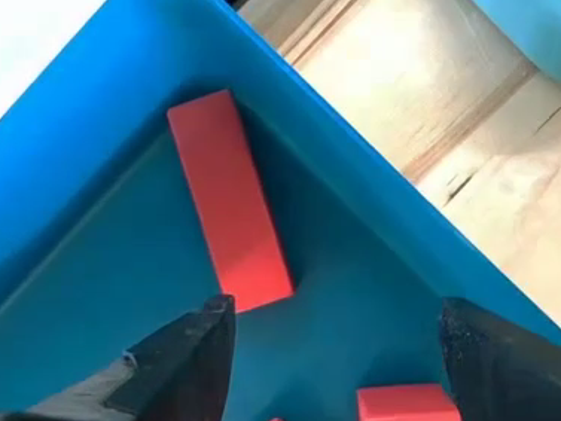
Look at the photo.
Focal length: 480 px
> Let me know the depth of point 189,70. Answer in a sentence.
Seen from the camera, point 189,70 lies at a depth of 16.6 cm.
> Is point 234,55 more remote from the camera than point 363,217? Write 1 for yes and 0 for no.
0
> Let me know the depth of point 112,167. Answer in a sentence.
The distance from the camera to point 112,167 comes out to 18.1 cm.
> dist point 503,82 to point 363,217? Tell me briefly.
The distance of point 503,82 from point 363,217 is about 7.2 cm.
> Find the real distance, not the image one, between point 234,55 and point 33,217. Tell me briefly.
The 3D distance between point 234,55 and point 33,217 comes to 8.9 cm.
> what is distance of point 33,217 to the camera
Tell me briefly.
Along the camera's viewing axis, point 33,217 is 16.8 cm out.
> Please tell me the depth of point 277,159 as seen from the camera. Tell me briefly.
Looking through the camera, point 277,159 is about 18.3 cm away.
